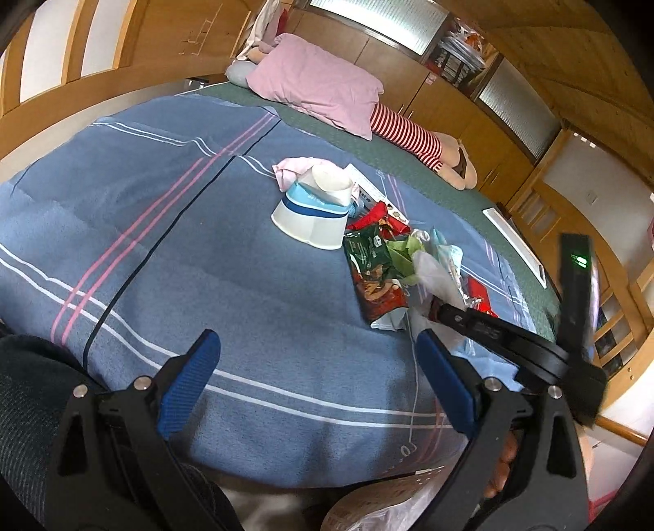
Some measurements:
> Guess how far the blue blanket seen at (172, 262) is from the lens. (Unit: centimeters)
Roughly 20.3 cm.
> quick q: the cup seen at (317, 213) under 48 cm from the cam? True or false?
True
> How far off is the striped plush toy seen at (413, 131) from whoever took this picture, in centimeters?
97.8 cm or so.
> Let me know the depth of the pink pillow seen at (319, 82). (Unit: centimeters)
That's 73.7 cm.
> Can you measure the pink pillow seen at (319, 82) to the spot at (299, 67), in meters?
Somewhere around 0.099 m.
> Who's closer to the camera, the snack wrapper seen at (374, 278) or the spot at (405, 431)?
Going with the spot at (405, 431).
